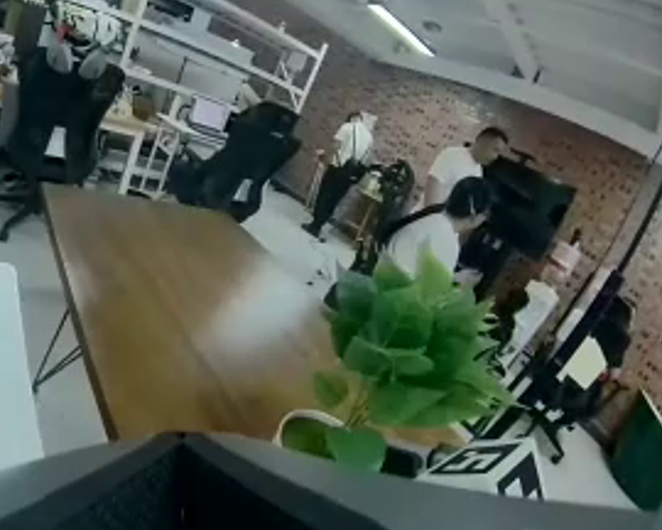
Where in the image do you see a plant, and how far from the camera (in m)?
[403, 349], 0.30 metres
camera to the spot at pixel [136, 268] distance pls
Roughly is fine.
About 0.60 metres.
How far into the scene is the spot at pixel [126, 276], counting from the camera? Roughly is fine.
About 0.57 metres.
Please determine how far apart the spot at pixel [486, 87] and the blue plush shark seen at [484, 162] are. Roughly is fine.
Blue plush shark not visible.
